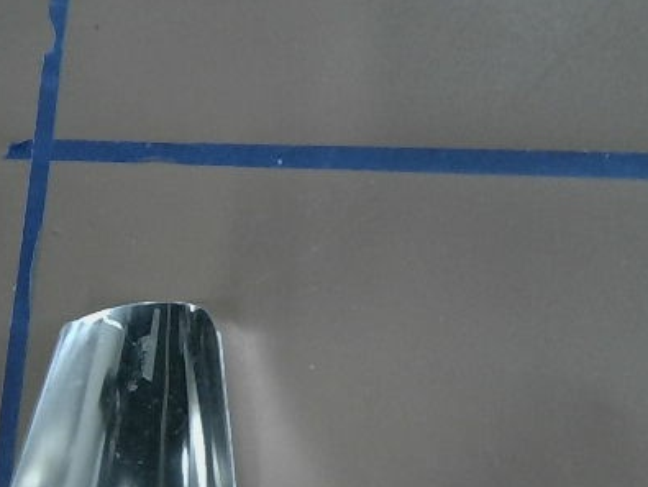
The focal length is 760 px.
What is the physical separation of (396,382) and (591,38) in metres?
0.153

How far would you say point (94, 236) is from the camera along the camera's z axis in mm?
336

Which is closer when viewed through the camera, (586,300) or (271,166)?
(586,300)

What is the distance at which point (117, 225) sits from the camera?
33.4cm

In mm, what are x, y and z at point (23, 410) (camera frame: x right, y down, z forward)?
(-135, 75, 334)

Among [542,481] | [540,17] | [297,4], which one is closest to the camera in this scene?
[542,481]

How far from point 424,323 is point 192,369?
94mm

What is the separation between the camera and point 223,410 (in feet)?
1.005

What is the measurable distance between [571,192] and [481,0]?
0.086 m

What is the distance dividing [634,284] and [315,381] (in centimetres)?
12.7

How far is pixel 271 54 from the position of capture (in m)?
0.328

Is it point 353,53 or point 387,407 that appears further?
point 353,53

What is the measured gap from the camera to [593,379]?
0.931ft

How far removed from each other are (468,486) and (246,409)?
93 mm

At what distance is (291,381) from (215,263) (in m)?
0.060

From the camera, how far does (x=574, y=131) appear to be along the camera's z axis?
29.7 cm

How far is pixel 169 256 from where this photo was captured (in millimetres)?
327

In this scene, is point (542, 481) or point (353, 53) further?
point (353, 53)

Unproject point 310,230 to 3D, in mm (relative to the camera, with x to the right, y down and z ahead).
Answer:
(-6, -5, 314)

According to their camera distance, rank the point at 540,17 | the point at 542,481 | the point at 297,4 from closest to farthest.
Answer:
the point at 542,481 → the point at 540,17 → the point at 297,4

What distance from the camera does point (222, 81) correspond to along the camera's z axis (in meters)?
0.331

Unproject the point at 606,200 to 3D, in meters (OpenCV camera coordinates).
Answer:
(0.106, -0.016, 0.291)

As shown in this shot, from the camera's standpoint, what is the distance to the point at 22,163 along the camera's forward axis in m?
0.349
